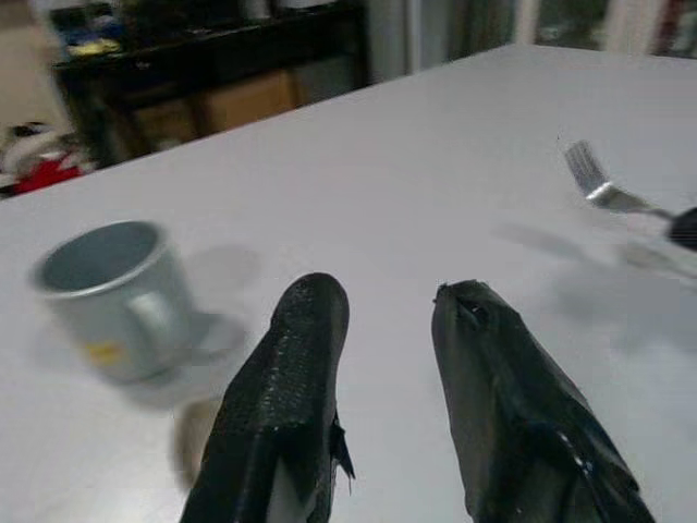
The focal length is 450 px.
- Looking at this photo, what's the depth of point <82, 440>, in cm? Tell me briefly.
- From where the picture was taken, point <82, 440> is about 26.2 cm away.
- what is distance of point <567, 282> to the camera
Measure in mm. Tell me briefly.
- The estimated depth of point <567, 282> from the camera is 327 mm.
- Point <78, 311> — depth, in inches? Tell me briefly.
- The z-distance from the camera to point <78, 311> is 9.7 in.
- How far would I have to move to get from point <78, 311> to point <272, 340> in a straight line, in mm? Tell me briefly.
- A straight line from point <78, 311> to point <272, 340> would be 224 mm long.
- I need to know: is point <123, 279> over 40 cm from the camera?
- No.
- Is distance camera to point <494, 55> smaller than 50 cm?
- No.
